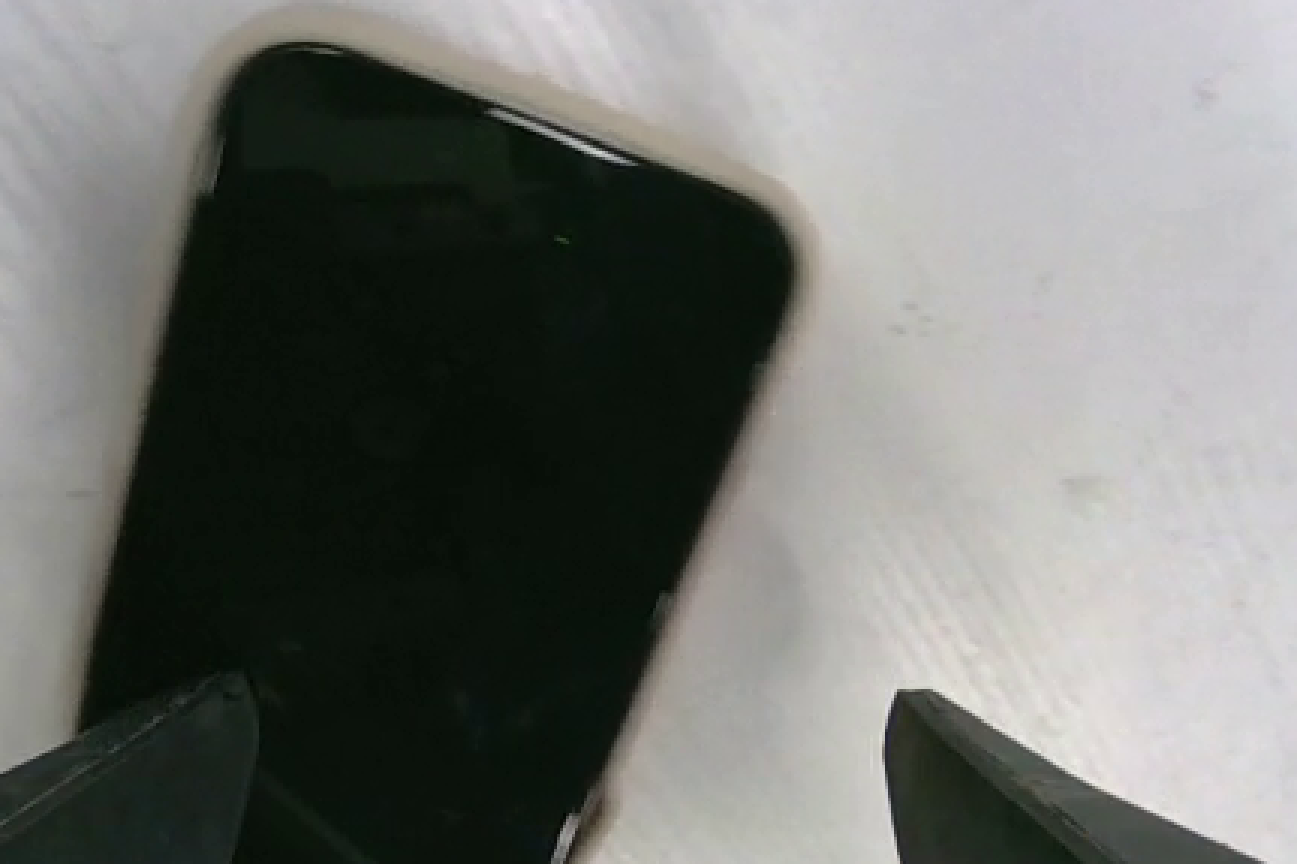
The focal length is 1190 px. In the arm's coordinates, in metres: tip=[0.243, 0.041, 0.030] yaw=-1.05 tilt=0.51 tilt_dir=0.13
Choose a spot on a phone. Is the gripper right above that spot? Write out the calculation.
Phone: pixel (470, 341)
Spot straight below the gripper: (541, 646)
Error right in the picture ~ -0.008 m
Error up in the picture ~ 0.044 m
Picture right, in the arm's axes = (cos(yaw), sin(yaw)) = (cos(-1.05), sin(-1.05)) = (0.498, -0.867)
Picture up, in the arm's axes = (-sin(yaw), cos(yaw)) = (0.867, 0.498)
Move = error right * picture right + error up * picture up = -0.008 * (0.498, -0.867) + 0.044 * (0.867, 0.498) = (0.034, 0.029) m
New position = tip + move = (0.243, 0.041) + (0.034, 0.029) = (0.277, 0.070) m
Length of the move = sqrt(0.034**2 + 0.029**2) = 0.045 m
Lined up (within 0.02 m)? 0.045 >= 0.02, so no
